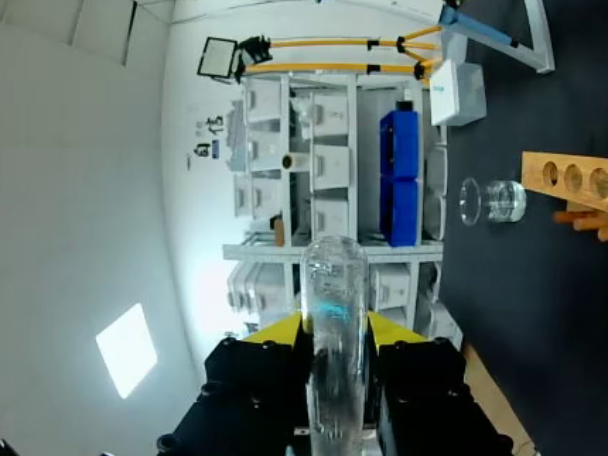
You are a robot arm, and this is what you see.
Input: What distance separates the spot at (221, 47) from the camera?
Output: I'd say 1.51 metres.
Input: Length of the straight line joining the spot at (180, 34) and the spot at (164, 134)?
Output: 0.97 metres
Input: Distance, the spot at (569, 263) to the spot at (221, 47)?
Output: About 1.88 metres apart.
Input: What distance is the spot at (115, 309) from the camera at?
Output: I'd estimate 1.88 metres.
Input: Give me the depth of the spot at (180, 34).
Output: It's about 2.19 metres away.
